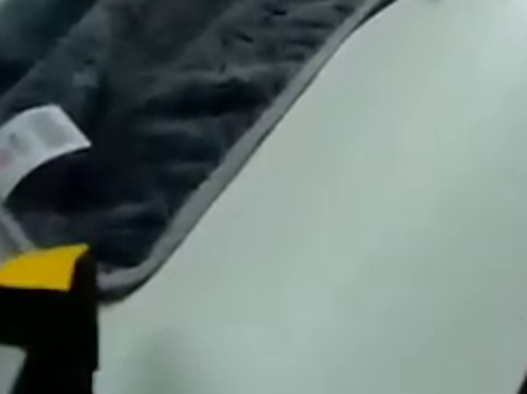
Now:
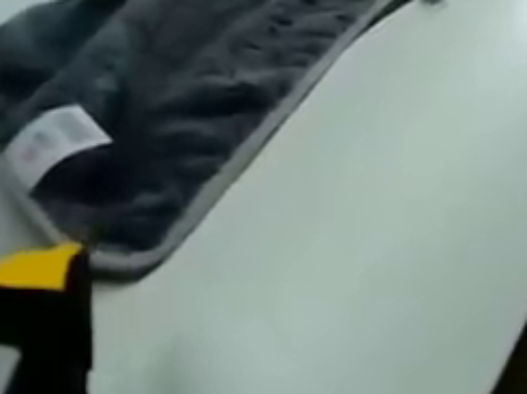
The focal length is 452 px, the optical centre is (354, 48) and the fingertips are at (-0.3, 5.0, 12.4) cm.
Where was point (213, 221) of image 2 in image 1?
[203, 230]
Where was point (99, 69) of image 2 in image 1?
[79, 63]
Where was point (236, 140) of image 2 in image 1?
[227, 142]
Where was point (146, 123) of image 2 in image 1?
[131, 121]
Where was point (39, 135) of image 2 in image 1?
[13, 138]
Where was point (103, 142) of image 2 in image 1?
[82, 146]
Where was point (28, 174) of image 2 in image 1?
[1, 182]
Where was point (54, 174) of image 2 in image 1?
[28, 182]
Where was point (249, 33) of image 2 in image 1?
[241, 23]
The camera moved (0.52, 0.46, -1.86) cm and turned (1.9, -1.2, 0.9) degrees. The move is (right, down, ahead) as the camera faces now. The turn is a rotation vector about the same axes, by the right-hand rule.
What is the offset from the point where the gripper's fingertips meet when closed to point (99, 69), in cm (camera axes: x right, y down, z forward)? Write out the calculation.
In image 1: (79, 63)
Lens distortion: too large to triangulate
Depth by eye ≈ 24.6 cm
Right of the camera ≈ -15.6 cm
Down from the camera ≈ 1.3 cm
From the fingertips = (right, down, depth) - fingertips = (-15.6, 1.3, 24.6) - (-0.3, 5.0, 12.4) = (-15.3, -3.7, 12.2) cm
Is that point where the fingertips would close? no
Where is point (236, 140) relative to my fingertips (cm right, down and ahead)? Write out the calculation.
In image 1: (227, 142)
Lens distortion: small
Corrected for the turn = (227, 142) rotated by (-1.9, 1.2, -0.9) degrees = (238, 159)
Parallax in y = 159 - 140 = 19 px
Pixels from centre = 159 - 48 = 111 px
Depth = (focal length * move down - pixels from centre * move ahead) / parallax = (452 * 0.46 - 111 * (-1.86)) / 19 = (207.92 - (-206.46)) / 19 = 414.38 / 19 = 21.8 cm
Right of the camera ≈ -5.9 cm
Down from the camera ≈ 4.6 cm
From the fingertips = (right, down, depth) - fingertips = (-5.9, 4.6, 21.8) - (-0.3, 5.0, 12.4) = (-5.6, -0.4, 9.4) cm
Is that point where the fingertips would close? no
